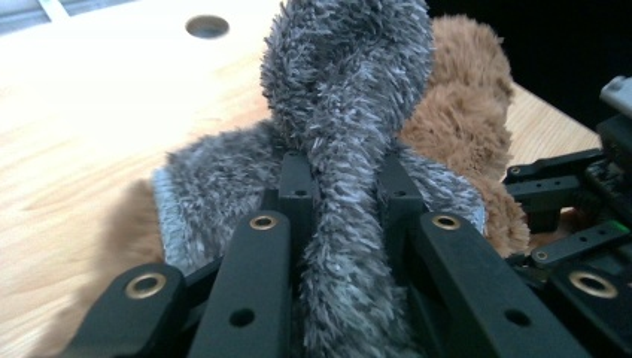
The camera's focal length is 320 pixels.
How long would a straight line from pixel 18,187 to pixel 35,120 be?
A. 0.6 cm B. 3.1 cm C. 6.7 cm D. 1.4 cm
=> C.
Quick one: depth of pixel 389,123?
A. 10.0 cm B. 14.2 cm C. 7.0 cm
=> A.
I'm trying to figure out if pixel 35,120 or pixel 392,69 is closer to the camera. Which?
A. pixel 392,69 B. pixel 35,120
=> A.
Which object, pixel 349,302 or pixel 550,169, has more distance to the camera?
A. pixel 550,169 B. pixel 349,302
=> A.
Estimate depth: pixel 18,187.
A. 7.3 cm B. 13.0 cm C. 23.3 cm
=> C.
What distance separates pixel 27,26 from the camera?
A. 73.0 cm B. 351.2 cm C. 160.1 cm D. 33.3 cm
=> D.
